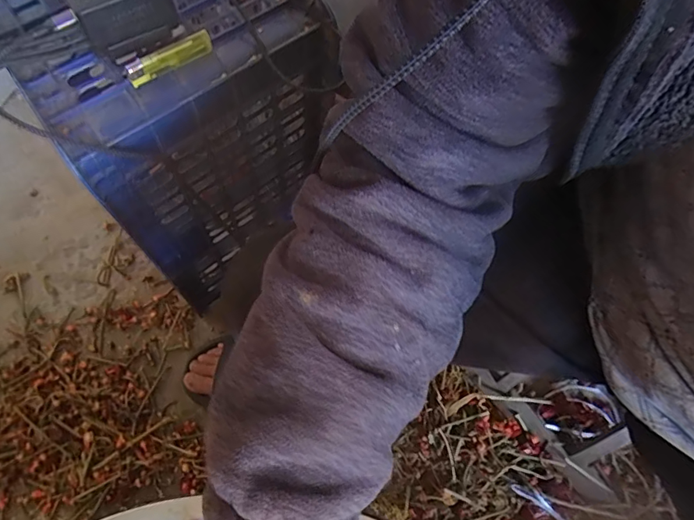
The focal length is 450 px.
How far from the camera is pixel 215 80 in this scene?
0.391 meters

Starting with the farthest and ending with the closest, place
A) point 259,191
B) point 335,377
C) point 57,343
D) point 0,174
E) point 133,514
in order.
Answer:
point 0,174 > point 57,343 > point 259,191 > point 133,514 > point 335,377

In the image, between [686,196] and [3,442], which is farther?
[3,442]

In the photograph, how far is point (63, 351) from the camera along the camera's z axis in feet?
2.307

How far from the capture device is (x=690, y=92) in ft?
0.600

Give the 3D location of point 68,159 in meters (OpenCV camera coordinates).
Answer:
(-0.217, -0.078, 0.335)

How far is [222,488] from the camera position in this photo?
7.36 inches

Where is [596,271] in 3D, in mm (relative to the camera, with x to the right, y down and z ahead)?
(190, 9, 369)

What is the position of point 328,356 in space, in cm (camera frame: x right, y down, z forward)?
(-0.9, 4.4, 20.5)

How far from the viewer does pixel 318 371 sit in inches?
7.90

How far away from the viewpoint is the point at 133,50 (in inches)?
15.03

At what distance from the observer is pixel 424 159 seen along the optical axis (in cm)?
22.3

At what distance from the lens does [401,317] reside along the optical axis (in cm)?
22.4

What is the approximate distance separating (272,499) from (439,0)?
0.718 ft

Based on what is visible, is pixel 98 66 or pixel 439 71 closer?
pixel 439 71

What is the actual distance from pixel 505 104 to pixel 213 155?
33.0cm

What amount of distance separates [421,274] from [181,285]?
49.1 cm

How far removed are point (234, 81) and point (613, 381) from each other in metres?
0.400

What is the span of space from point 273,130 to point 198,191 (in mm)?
108

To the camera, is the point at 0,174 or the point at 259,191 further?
the point at 0,174

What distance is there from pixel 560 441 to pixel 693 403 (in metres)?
0.430

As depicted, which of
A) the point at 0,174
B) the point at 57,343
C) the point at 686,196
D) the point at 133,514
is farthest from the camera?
the point at 0,174

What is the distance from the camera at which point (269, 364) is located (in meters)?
0.207
